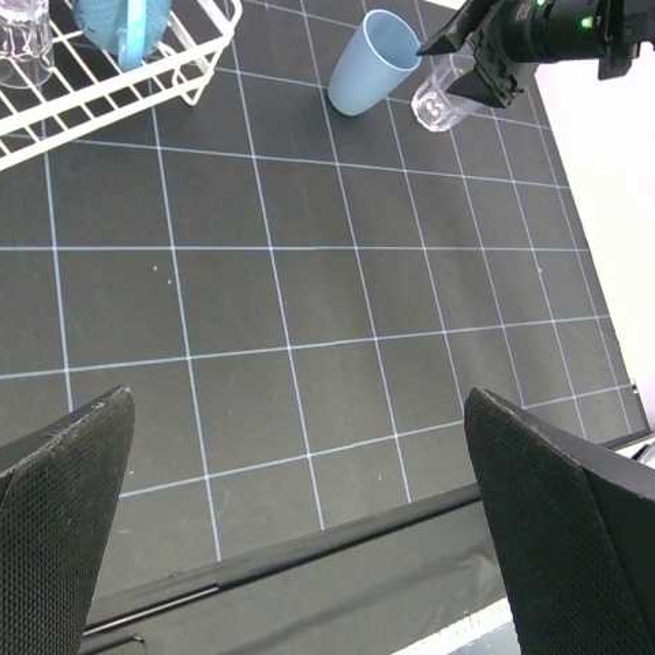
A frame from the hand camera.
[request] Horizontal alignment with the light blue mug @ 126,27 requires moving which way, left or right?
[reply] Looks like left.
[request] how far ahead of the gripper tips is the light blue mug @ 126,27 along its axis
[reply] Something like 40.5 cm.
